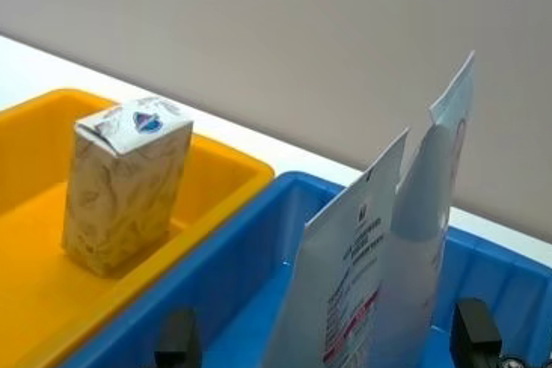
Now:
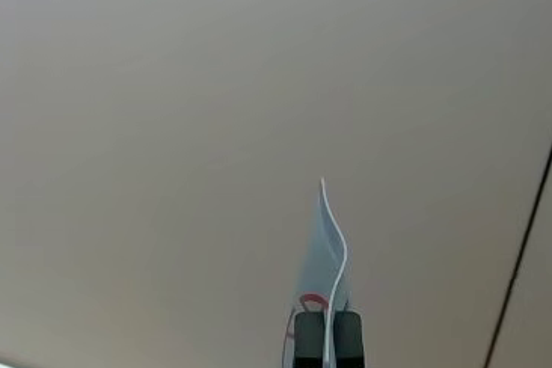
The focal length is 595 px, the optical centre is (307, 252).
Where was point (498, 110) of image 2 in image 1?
out of view
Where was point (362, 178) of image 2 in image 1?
out of view
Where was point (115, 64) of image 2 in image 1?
out of view
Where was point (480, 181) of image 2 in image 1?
out of view
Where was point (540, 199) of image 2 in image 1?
out of view
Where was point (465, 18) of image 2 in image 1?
out of view
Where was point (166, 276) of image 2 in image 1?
out of view
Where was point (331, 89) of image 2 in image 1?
out of view
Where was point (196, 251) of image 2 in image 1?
out of view
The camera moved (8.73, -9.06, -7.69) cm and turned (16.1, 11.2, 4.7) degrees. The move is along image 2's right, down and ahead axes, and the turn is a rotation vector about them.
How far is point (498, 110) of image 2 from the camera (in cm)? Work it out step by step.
Match in image 1: out of view, so can't triangulate
Depth ≈ 43.6 cm
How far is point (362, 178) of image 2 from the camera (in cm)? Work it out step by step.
Match in image 1: out of view, so can't triangulate
Depth ≈ 47.7 cm
